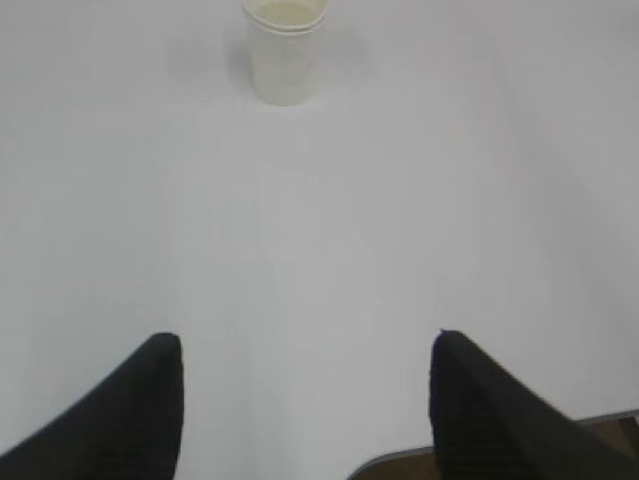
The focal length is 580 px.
### what is distance of the spot at column 86, row 156 to the camera
(in cm) Just the number.
45.4

### dist the spot at column 273, row 473 to the spot at column 164, row 21 in cm? Just the number.
41.9

### Find the distance between the spot at column 265, row 302 and the spot at column 209, row 93. (in cm) Just the number.
20.8

### How far is it from the spot at column 115, row 183 over to the spot at column 219, row 77 in cm? Just the number.
14.1

### Can you tell how much farther the camera is from the spot at column 209, row 93 than from the spot at column 273, row 473 in cm? Just the number.
16.2

### Say which is nearer to the lens: the spot at column 164, row 21 or the spot at column 265, row 302.
spot at column 265, row 302

